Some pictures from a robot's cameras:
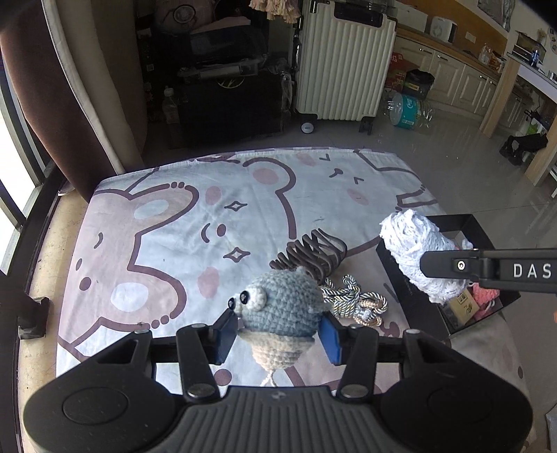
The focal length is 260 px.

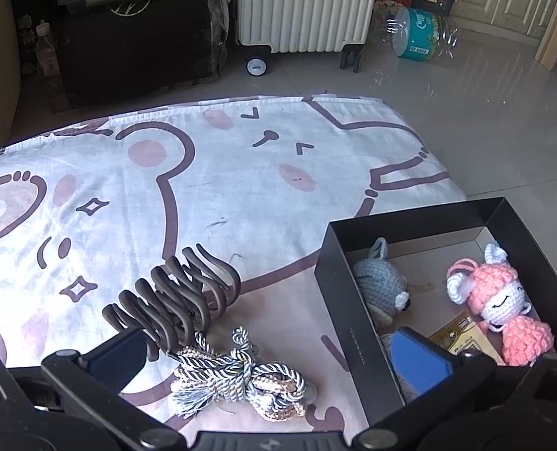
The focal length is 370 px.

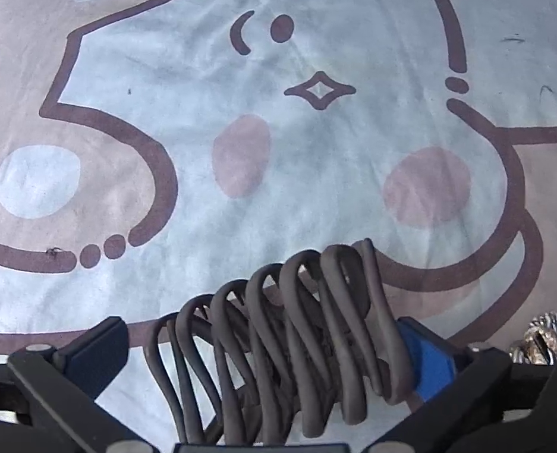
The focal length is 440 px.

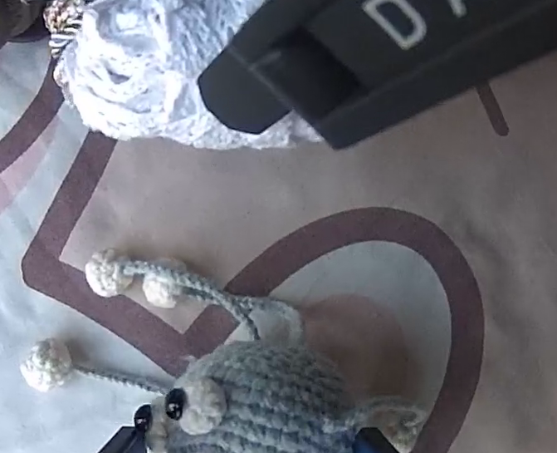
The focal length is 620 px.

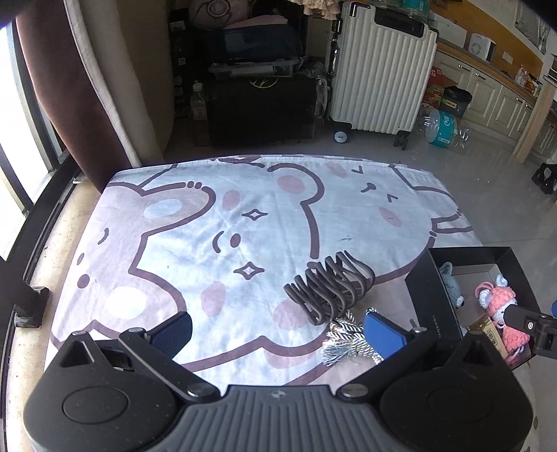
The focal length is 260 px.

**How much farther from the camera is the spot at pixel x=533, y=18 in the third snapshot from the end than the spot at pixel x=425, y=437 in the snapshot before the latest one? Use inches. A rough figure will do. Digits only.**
3

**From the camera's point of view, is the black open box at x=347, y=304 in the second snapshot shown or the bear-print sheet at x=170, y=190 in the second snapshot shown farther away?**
bear-print sheet

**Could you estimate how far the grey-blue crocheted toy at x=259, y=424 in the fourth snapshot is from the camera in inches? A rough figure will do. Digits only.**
5

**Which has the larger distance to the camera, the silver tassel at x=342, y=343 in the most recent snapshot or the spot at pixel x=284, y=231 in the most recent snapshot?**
spot at pixel x=284, y=231 in the most recent snapshot

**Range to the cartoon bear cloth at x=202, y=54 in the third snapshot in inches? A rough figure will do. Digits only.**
10

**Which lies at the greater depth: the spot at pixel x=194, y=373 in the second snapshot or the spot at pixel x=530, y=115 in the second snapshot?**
spot at pixel x=530, y=115 in the second snapshot

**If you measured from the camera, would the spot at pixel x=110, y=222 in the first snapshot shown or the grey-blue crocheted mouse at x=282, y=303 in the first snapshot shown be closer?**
grey-blue crocheted mouse at x=282, y=303 in the first snapshot shown

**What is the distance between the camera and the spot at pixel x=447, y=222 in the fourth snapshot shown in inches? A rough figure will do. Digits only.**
8

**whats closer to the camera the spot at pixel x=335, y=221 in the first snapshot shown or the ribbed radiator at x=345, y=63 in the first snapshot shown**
spot at pixel x=335, y=221 in the first snapshot shown

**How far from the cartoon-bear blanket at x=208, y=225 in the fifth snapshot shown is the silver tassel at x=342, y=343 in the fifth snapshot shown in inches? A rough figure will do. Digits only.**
10

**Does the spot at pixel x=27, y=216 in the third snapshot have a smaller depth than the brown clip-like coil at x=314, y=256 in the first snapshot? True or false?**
True

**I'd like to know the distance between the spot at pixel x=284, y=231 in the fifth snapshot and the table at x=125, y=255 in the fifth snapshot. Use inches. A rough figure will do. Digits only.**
9

